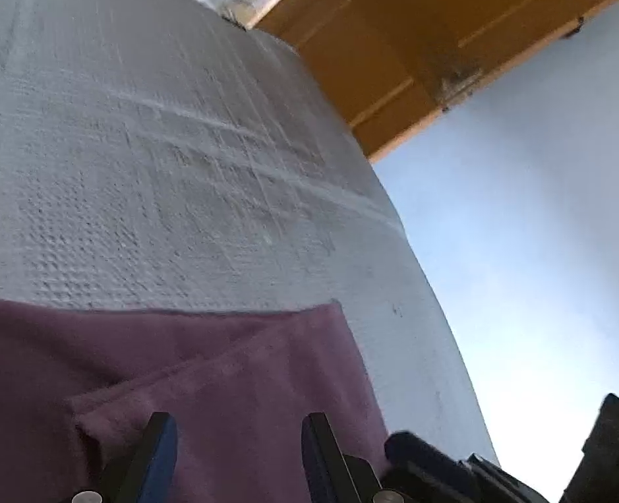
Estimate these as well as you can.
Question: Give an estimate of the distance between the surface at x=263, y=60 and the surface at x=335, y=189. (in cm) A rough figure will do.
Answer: approx 23cm

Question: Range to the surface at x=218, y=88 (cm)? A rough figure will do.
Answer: Roughly 36cm.

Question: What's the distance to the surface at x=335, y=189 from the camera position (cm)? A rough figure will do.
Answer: Its depth is about 43cm.

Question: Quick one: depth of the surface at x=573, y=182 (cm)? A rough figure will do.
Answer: The camera is 107cm from the surface at x=573, y=182.

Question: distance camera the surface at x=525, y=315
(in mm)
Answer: About 1140mm.

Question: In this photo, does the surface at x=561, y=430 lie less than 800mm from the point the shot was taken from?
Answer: Nope.

